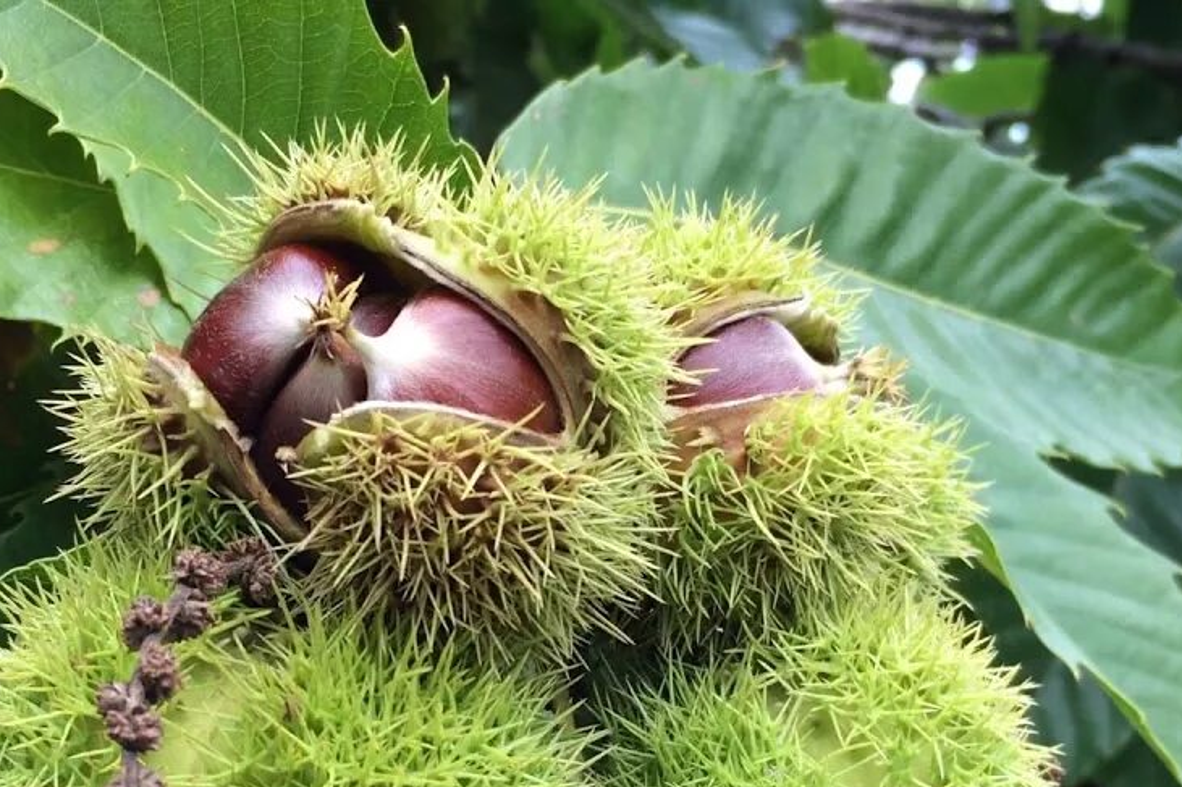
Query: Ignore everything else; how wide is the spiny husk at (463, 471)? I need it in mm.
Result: approximately 74 millimeters
